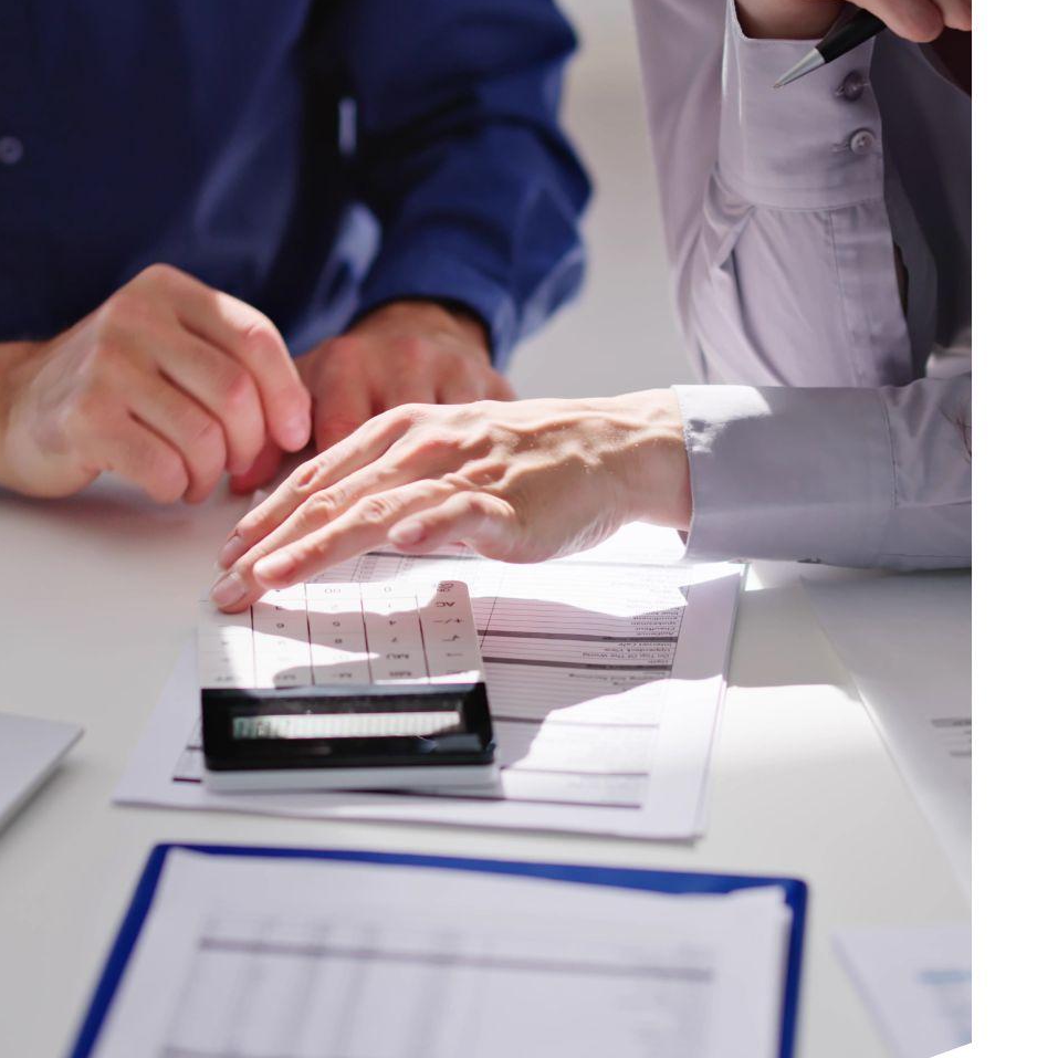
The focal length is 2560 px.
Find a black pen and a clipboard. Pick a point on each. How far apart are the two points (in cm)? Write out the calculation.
Black pen: at (836, 42), depth ≈ 102.7 cm
Clipboard: at (427, 862), depth ≈ 81.8 cm
Difference in the image plane ≈ 34.4 cm
Depth difference = 102.7 - 81.8 = 20.9 cm
Straight-line distance = sqrt(difference in the image plane^2 + depth difference^2) = sqrt(34.4^2 + 20.9^2) = 40.3 cm
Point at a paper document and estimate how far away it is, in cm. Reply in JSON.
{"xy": [425, 1034], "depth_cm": 76.8}
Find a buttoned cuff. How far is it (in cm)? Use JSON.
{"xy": [796, 125], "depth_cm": 106.7}
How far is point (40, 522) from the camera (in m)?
1.10
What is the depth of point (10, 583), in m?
1.03
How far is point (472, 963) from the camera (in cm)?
78.6
